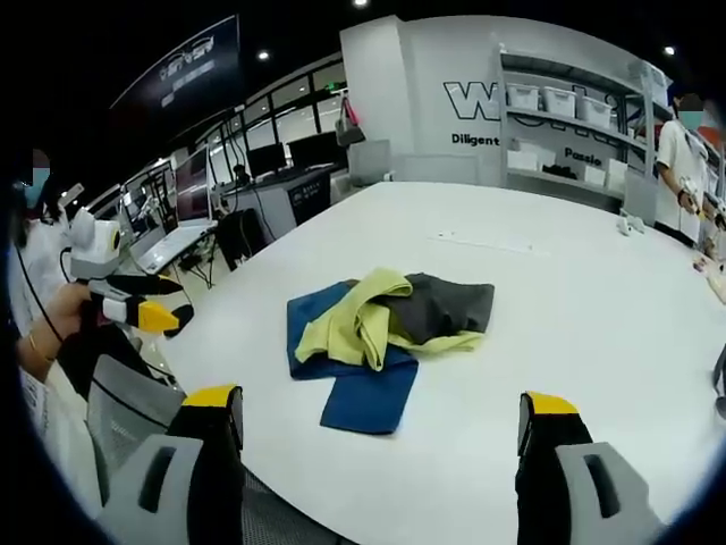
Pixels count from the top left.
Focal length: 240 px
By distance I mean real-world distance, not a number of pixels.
Query: I'm wondering how far the spot at pixel (477, 175) is from the spot at pixel (525, 214).
Result: 50.0 cm
Query: Tell me which of the spot at pixel (352, 91) and the spot at pixel (447, 235) is more distant from the lens.
Result: the spot at pixel (352, 91)
Query: Find out if the spot at pixel (435, 395) is farther than 40 cm from the camera
Result: no
Query: What is the direct line distance between the spot at pixel (352, 91) and the spot at pixel (371, 217)?
Result: 236.3 cm
